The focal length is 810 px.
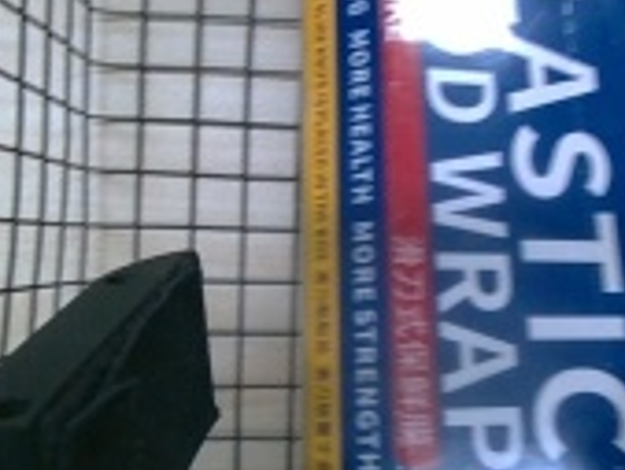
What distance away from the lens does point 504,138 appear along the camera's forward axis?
0.10 metres

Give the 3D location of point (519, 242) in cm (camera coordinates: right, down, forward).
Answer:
(2.6, 0.1, 9.9)

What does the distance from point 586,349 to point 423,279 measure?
0.02m

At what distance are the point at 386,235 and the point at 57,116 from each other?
0.433 feet

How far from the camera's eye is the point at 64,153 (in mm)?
187

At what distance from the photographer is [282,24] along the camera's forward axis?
20.4cm

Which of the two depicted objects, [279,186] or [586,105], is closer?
[586,105]

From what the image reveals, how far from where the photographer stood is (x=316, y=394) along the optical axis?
0.295 feet

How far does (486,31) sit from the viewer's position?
4.16 inches

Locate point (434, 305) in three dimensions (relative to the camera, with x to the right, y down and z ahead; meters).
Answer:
(0.015, 0.008, 0.095)

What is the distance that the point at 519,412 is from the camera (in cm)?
9.2

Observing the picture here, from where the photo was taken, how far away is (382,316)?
0.299 ft

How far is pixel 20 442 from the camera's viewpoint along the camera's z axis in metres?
0.07

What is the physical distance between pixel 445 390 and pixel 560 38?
0.05 metres

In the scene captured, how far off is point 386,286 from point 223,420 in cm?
12.1

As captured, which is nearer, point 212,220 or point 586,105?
point 586,105

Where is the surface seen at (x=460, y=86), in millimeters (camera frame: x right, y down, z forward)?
(19, -19, 103)

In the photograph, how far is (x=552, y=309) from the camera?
3.82 inches

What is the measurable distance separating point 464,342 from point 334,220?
0.02 metres
